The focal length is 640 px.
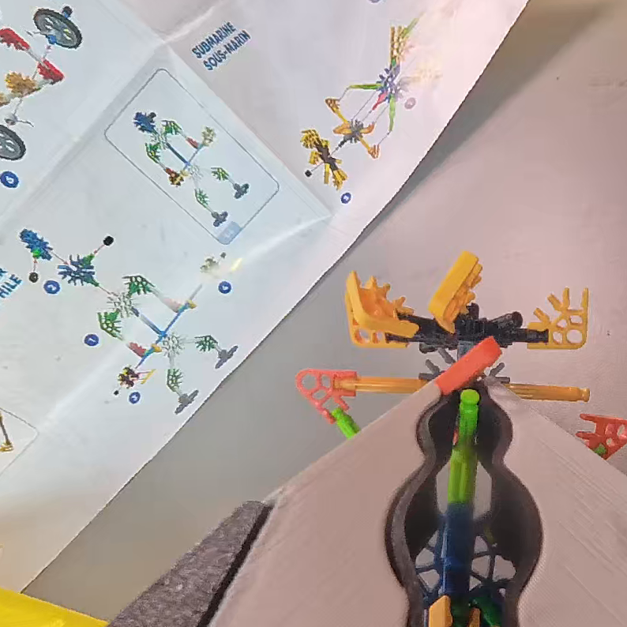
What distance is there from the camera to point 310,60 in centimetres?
40.4

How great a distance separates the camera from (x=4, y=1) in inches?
14.04

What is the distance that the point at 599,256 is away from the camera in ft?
0.805

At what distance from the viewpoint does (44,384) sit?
38.0 cm

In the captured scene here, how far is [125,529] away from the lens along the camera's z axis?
32.2cm

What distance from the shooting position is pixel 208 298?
387mm
